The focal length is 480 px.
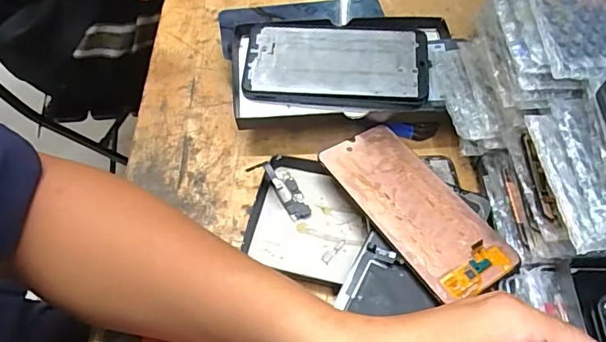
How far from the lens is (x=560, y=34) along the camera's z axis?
28.9 cm

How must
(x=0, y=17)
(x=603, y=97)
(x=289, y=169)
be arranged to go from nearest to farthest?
(x=603, y=97) → (x=289, y=169) → (x=0, y=17)

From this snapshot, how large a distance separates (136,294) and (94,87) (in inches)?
20.18

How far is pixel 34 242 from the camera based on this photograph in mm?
282

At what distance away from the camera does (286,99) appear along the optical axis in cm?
40.4

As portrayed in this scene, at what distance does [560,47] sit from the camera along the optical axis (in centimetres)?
28.5

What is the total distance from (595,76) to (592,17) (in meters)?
0.039

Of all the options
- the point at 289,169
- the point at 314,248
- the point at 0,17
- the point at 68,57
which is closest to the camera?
the point at 314,248

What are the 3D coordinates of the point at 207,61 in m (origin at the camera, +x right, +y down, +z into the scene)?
(-0.093, -0.107, 0.472)

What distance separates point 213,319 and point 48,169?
0.477 ft

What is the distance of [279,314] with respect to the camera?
0.245 m

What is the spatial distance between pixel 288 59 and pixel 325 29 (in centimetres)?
4.6

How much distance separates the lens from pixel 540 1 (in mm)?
301

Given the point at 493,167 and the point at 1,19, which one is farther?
the point at 1,19

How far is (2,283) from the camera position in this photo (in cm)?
45.4

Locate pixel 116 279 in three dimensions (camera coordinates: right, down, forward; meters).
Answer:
(-0.106, 0.062, 0.275)

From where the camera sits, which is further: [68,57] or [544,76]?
[68,57]

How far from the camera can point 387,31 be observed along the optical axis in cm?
42.2

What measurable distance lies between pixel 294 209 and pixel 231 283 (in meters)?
0.123

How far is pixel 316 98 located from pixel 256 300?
0.200 m

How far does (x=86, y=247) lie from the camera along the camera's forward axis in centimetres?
27.8

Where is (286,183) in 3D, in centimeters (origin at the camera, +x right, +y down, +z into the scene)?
(-1.3, 1.0, 38.9)
